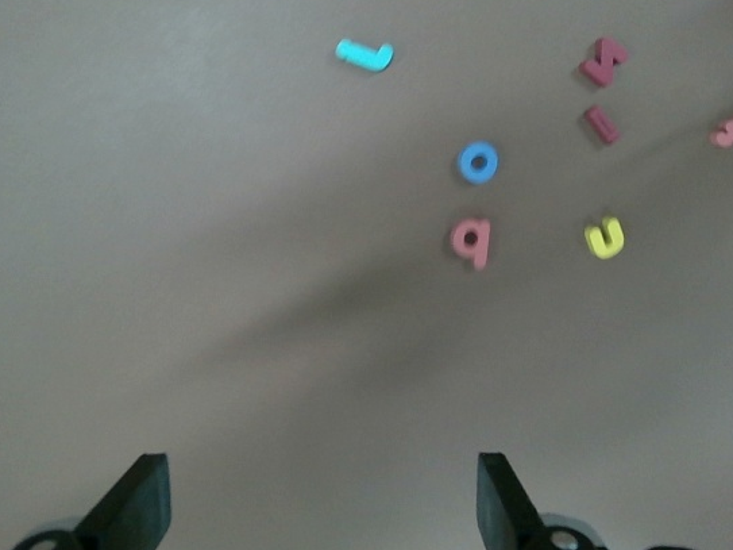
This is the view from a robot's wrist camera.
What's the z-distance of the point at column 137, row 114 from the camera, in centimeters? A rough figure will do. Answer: I'd estimate 31 cm.
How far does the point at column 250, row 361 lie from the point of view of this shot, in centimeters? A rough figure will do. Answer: 36 cm or so.
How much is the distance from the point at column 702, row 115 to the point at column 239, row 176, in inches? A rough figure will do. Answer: Straight line: 13 in.
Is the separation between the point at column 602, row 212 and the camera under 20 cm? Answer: no
